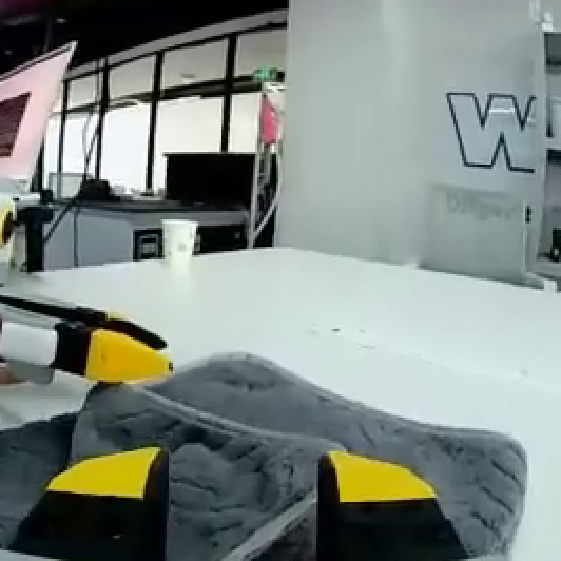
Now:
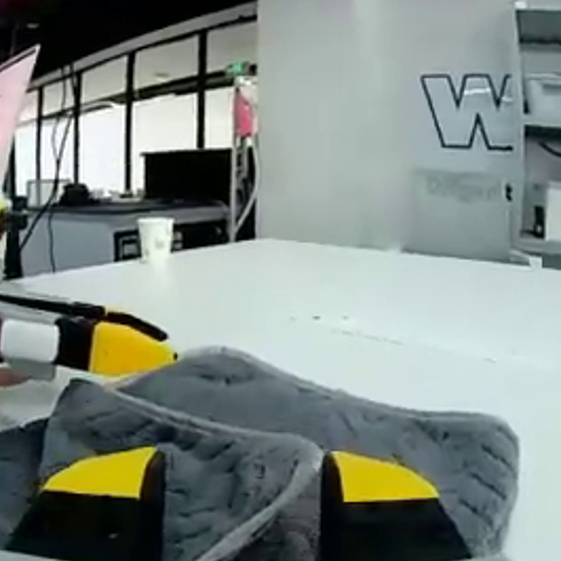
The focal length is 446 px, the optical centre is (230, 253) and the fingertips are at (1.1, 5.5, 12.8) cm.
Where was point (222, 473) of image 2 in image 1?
[249, 473]
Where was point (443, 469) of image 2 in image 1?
[456, 481]
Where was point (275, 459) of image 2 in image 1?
[303, 460]
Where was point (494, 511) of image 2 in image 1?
[502, 524]
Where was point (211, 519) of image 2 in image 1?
[242, 515]
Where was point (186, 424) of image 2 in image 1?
[214, 426]
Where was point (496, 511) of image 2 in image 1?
[504, 524]
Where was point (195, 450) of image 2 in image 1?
[223, 450]
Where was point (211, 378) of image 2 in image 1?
[235, 383]
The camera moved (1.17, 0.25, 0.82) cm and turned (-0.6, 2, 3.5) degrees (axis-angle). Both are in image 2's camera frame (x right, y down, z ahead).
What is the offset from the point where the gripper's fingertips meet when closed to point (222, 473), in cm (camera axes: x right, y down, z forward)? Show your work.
In image 1: (249, 473)
Lens distortion: too large to triangulate
Depth ≈ 16.3 cm
Right of the camera ≈ -0.3 cm
Down from the camera ≈ 8.8 cm
Offset = (right, down, depth) - fingertips = (-0.3, 8.8, 16.3) - (1.1, 5.5, 12.8) = (-1.4, 3.3, 3.5) cm
Between the fingers? no
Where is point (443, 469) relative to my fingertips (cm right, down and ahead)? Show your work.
In image 1: (456, 481)
Lens distortion: too large to triangulate
Depth ≈ 18.3 cm
Right of the camera ≈ 10.5 cm
Down from the camera ≈ 10.6 cm
Offset = (right, down, depth) - fingertips = (10.5, 10.6, 18.3) - (1.1, 5.5, 12.8) = (9.4, 5.1, 5.5) cm
Between the fingers? no
